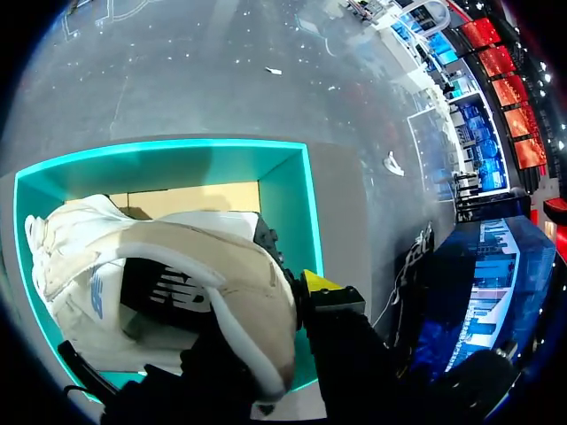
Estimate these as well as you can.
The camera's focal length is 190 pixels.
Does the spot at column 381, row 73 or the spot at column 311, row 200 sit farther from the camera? The spot at column 381, row 73
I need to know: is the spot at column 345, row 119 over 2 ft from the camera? Yes
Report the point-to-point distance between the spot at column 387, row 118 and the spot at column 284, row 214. 8.5 ft
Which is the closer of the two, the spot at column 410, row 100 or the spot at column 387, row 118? The spot at column 387, row 118
